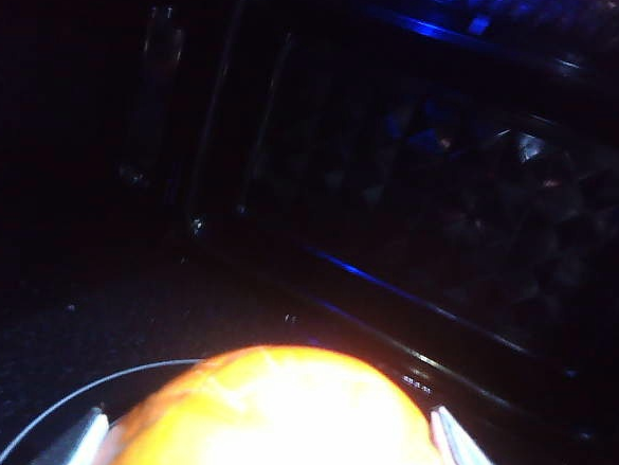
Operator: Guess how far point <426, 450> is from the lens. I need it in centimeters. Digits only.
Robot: 9.0
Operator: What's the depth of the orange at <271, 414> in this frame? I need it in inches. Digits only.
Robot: 3.5
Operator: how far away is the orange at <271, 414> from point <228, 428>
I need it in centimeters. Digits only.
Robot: 0.8
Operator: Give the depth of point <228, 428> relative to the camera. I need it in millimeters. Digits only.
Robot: 87
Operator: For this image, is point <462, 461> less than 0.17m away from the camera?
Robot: yes
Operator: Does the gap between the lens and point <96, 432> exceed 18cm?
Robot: no
